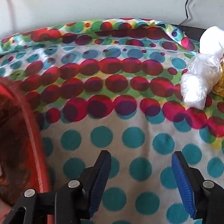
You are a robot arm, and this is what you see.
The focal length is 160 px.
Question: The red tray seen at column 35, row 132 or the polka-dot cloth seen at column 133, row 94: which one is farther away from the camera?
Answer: The polka-dot cloth.

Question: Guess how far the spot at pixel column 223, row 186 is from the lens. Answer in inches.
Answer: 5.0 inches.

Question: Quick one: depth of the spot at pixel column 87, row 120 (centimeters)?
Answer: 17.9 centimeters.

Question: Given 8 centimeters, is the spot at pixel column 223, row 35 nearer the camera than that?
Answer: No.

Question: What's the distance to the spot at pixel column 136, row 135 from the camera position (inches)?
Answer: 6.5 inches.

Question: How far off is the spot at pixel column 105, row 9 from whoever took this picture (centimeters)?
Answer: 25.9 centimeters.

